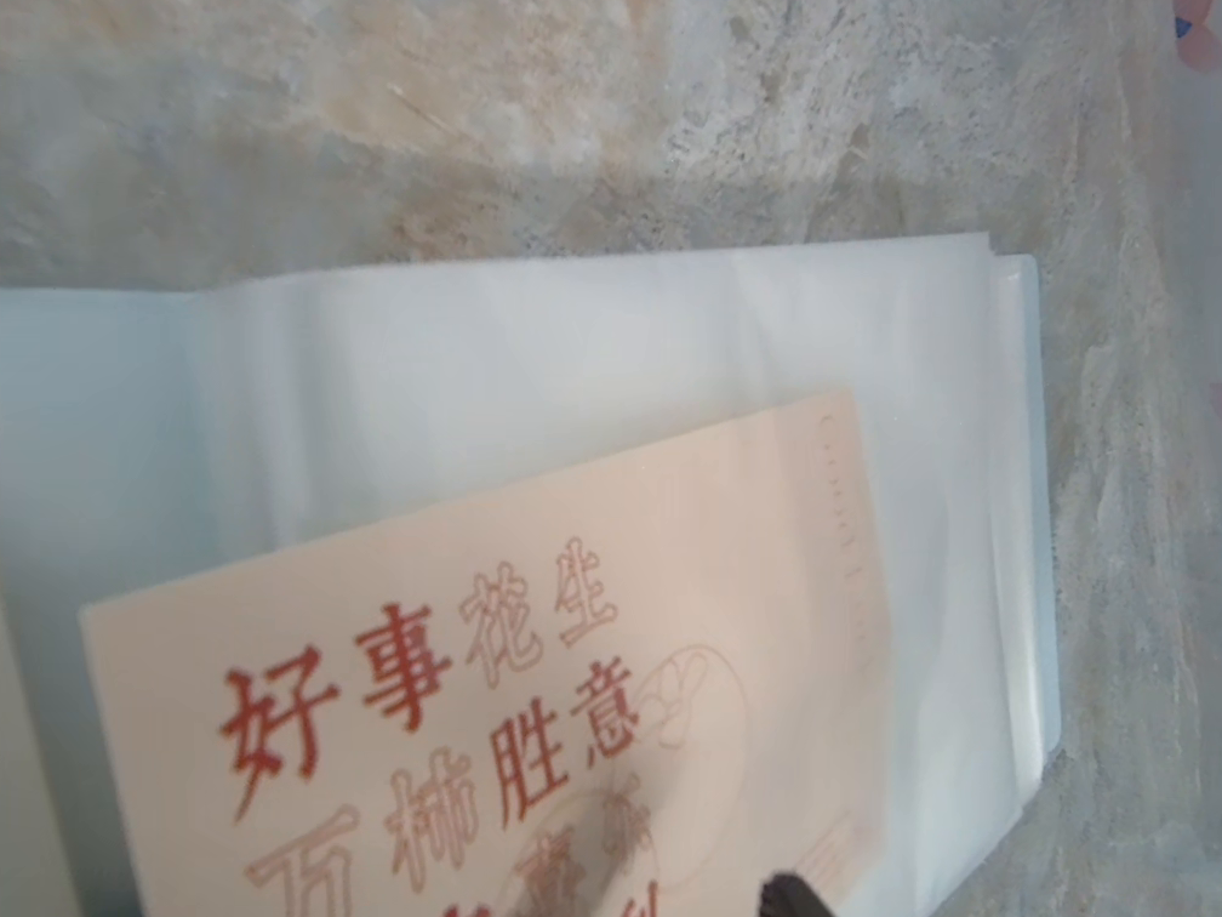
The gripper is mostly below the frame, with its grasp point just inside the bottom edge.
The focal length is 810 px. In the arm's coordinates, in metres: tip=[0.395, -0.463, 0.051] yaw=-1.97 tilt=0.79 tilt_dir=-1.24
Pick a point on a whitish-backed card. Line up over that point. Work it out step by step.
Whitish-backed card: pixel (484, 736)
Where the gripper would land: (520, 899)
Offset right in the picture ≈ -0.005 m
Offset up in the picture ≈ 0.019 m
Picture right, in the arm's axes = (cos(yaw), sin(yaw)) = (cos(-1.97), sin(-1.97)) = (-0.389, -0.921)
Picture up, in the arm's axes = (-sin(yaw), cos(yaw)) = (0.921, -0.389)
Move = offset right × picture right + offset up × picture up = -0.005 × (-0.389, -0.921) + 0.019 × (0.921, -0.389) = (0.019, -0.003) m
Goal = tip + move = (0.395, -0.463) + (0.019, -0.003) = (0.414, -0.466) m
Length of the move = √(0.019² + (-0.003)²) = 0.019 m
Lined up before the move (within 0.02 m)? 0.019 < 0.02, so yes
